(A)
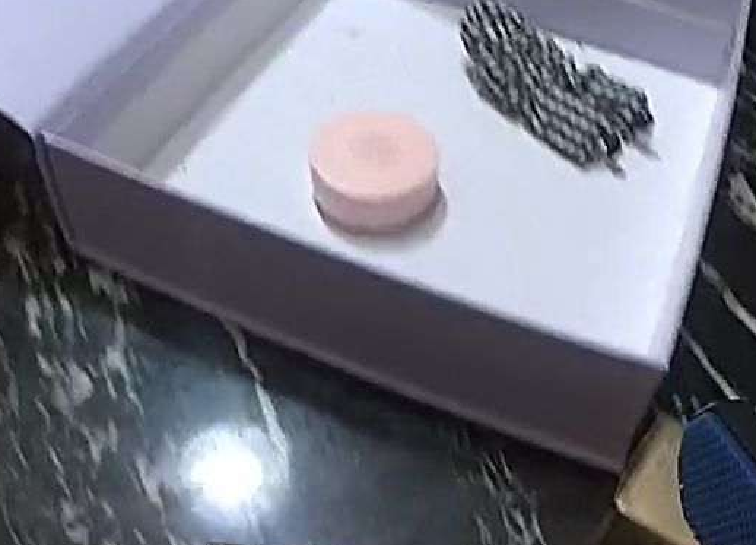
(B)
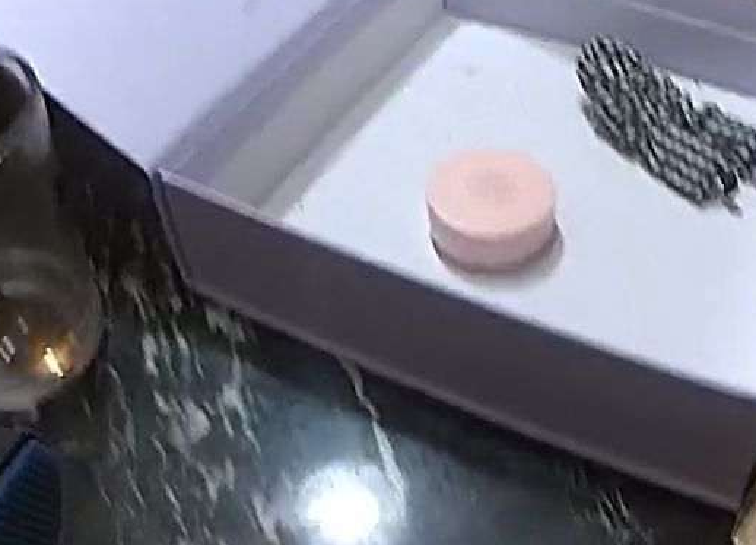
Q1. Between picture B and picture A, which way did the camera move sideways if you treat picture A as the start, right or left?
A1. left

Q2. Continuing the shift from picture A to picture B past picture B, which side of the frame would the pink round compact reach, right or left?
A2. right

